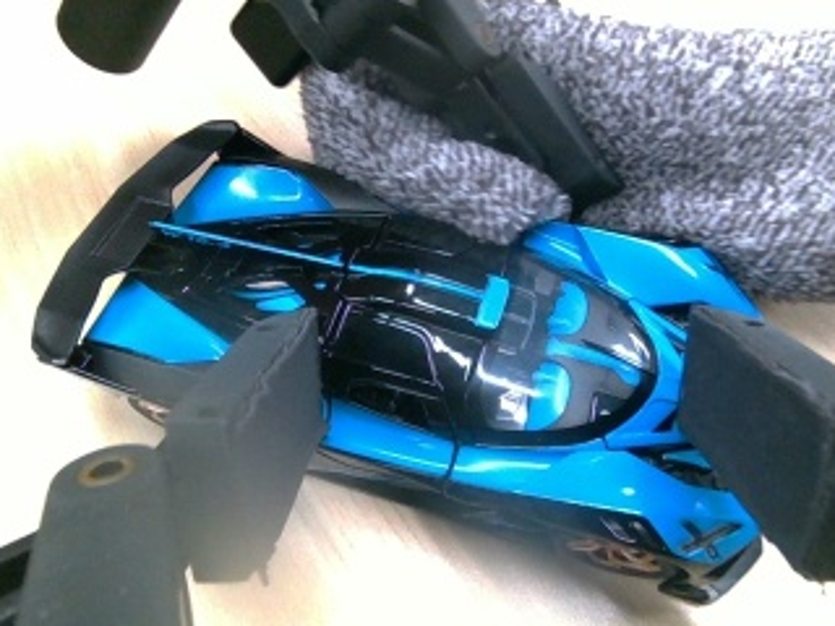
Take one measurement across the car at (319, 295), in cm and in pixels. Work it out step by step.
Actual size ≈ 12.6 cm
Edges: (94, 219), (675, 417)
Apparent size = √((675 − 94)² + (417 − 219)²) = 614 px
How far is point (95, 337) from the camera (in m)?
0.110
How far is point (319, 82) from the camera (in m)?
0.121
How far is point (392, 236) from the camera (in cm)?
11.5
